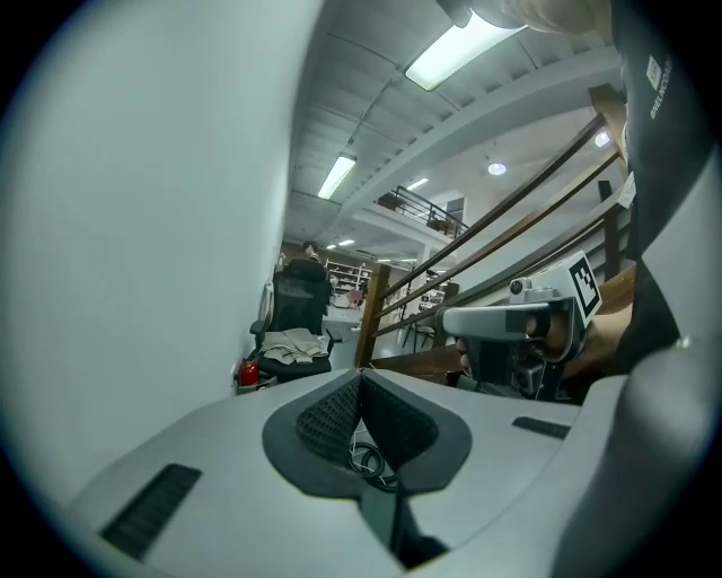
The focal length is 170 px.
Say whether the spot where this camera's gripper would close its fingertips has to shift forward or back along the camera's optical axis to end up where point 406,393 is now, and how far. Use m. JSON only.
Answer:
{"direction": "back", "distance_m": 0.032}

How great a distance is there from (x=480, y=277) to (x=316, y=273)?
2.667 m

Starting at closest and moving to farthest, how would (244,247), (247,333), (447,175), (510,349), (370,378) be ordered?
(370,378) → (510,349) → (244,247) → (247,333) → (447,175)

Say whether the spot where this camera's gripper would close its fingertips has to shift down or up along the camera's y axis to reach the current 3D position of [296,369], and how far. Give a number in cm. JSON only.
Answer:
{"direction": "down", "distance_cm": 52.5}

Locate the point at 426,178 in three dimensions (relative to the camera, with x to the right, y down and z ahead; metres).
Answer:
(2.022, -3.348, 4.516)

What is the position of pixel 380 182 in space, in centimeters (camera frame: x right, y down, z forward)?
(27.0, -144.9, 210.9)

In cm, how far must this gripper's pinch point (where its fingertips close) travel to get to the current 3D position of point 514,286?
20.8

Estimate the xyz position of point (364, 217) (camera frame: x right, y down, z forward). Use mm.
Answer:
(88, -1584, 3647)

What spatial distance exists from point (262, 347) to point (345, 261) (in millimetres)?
5284

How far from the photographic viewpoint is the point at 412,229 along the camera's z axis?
4.124 meters

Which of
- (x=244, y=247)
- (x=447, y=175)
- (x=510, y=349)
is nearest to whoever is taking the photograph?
(x=510, y=349)

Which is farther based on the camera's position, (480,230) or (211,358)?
(480,230)

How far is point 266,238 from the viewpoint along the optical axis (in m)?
1.656

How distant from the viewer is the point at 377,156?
183.8 cm

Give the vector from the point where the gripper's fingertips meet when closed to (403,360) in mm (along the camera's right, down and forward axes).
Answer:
(406, 660, 1456)

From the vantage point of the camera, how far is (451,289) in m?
2.486

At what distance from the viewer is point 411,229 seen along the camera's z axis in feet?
13.491

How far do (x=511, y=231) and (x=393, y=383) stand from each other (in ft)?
3.983

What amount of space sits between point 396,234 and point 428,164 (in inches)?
101.57

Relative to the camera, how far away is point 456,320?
5.36 inches

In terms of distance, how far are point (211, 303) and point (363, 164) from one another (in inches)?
94.86

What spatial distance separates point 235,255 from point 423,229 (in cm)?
431.2

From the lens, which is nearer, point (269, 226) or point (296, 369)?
point (296, 369)

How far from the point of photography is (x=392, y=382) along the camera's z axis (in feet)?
0.306

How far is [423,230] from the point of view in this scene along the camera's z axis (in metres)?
4.167

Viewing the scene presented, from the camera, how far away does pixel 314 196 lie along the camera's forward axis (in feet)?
10.737

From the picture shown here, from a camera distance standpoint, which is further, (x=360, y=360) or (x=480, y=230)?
(x=360, y=360)
